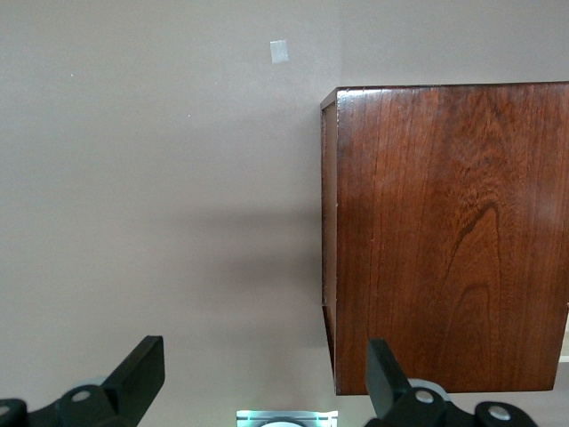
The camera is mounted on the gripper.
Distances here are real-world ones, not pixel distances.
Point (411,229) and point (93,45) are 50.4 cm apart.
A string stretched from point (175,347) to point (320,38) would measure 55.9 cm.
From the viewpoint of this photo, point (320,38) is 49.2 cm away.
